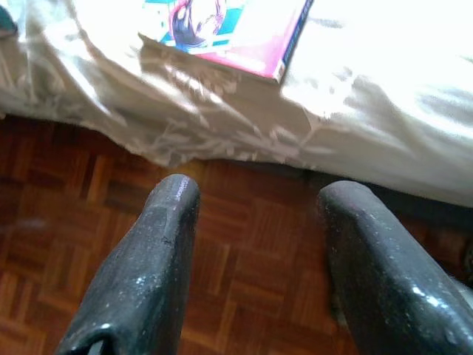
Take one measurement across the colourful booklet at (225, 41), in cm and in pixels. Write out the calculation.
Real size: about 14.3 cm
Edge pixels: (145, 41), (295, 41)
Size in pixels = 295 - 145 = 150 px
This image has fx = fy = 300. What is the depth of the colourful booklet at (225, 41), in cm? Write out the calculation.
Distance = focal length * real size / size in pixels = 300 * 14.3 / 150 = 28.6 cm
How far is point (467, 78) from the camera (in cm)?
22.7
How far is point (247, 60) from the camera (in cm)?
26.2
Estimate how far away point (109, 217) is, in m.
0.819
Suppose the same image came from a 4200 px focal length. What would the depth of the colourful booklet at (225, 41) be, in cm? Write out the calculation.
Distance = focal length * real size / size in pixels = 4200 * 14.3 / 150 = 400.4 cm
